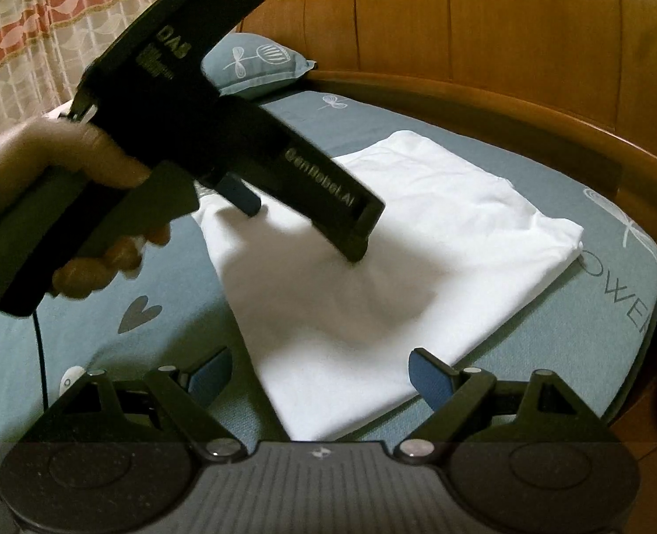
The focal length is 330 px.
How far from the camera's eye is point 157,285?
25.6cm

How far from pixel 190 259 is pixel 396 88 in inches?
18.21

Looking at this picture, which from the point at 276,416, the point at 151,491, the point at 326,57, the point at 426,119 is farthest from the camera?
the point at 326,57

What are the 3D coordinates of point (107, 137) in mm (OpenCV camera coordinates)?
(-85, -51, 97)

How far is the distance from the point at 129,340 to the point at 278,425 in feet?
0.46

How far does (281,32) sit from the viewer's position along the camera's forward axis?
886 millimetres

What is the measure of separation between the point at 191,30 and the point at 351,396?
0.567 ft

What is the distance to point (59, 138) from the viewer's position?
0.08 m

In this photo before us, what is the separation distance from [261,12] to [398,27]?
88.9cm

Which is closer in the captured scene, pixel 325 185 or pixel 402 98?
pixel 325 185

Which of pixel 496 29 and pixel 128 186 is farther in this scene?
pixel 496 29

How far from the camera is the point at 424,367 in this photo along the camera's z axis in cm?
11.0

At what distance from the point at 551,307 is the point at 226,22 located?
0.768ft

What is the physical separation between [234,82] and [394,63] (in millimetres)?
440

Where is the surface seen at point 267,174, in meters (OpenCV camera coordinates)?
(-0.025, -0.038, 0.130)

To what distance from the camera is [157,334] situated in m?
0.21

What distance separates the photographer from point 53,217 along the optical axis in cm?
9.8

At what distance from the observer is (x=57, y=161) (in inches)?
3.47

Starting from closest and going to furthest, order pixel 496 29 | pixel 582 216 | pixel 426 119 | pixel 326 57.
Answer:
pixel 582 216 → pixel 496 29 → pixel 426 119 → pixel 326 57

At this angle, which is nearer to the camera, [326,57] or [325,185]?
[325,185]

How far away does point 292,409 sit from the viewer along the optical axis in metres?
0.15

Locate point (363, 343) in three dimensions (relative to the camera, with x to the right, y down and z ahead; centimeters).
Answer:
(1.8, 4.0, 16.9)

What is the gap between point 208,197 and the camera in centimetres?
32.9
